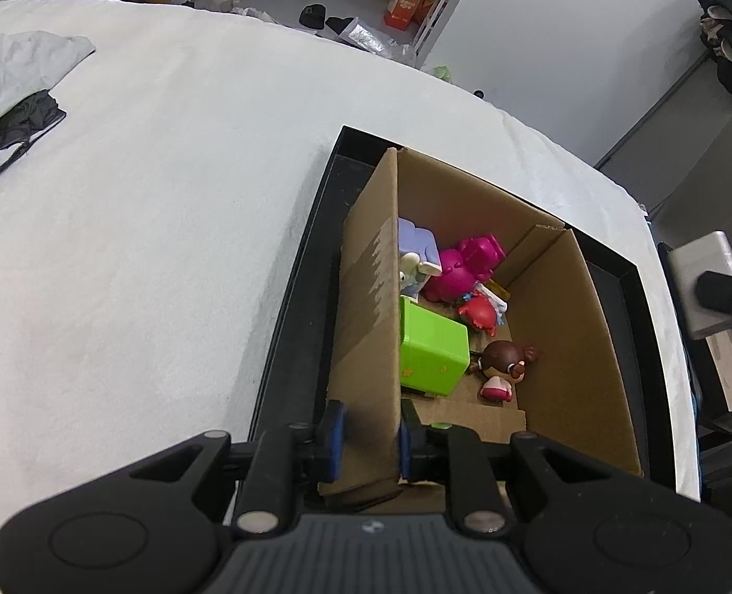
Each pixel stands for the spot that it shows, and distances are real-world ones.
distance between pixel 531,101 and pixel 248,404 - 158.1 cm
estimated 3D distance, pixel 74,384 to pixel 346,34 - 161.7 cm
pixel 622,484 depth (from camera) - 6.0 cm
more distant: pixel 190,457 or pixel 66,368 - pixel 66,368
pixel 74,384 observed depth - 18.2 cm
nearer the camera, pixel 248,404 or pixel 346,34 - pixel 248,404
